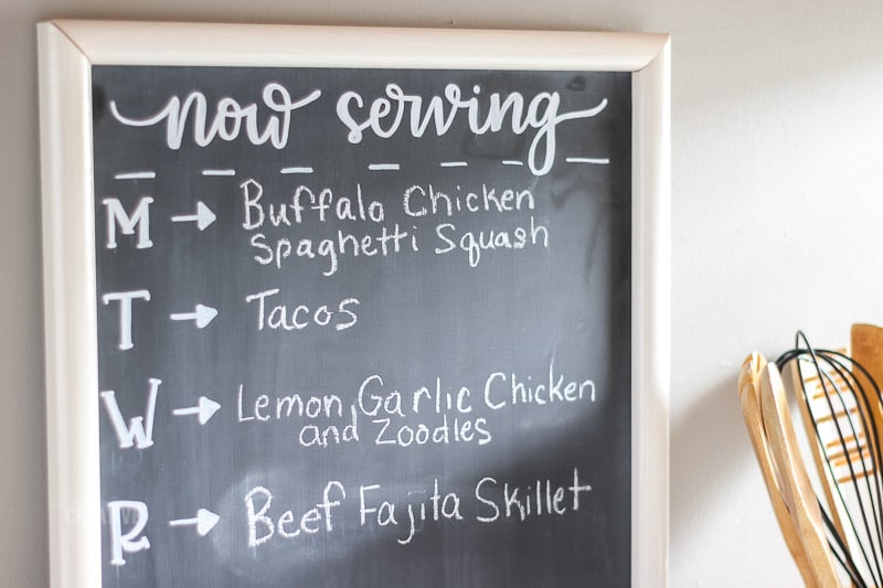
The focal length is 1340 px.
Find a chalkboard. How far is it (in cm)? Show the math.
Pixel: (364, 323)
Endpoints: (95, 279), (634, 372)
Size in the image = sqrt((634 - 95)^2 + (372 - 279)^2) = 547 px
Actual size ≈ 38.0 cm
Distance from the camera = focal length * actual size / size in the image = 1340 * 38.0 / 547 = 93.1 cm
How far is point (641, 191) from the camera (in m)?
0.954
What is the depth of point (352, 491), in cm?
93.8
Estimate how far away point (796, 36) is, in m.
0.986
